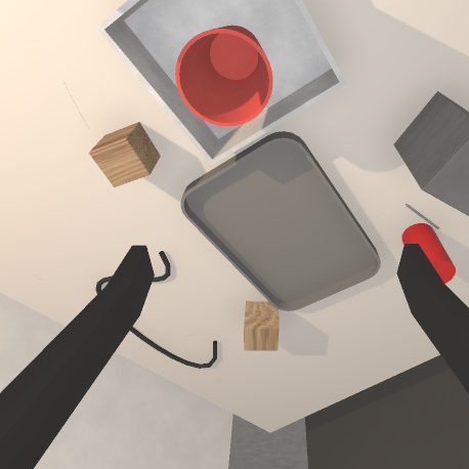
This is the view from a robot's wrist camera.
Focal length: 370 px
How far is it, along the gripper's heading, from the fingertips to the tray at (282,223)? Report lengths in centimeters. 27.9
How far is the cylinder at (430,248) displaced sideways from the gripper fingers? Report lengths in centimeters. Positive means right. 18.0
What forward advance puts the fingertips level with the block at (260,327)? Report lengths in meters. 0.233
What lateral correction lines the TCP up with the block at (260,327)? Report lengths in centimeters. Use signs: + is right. -2.2
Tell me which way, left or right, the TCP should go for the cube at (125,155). left
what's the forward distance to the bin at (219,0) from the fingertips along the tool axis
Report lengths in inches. 11.3
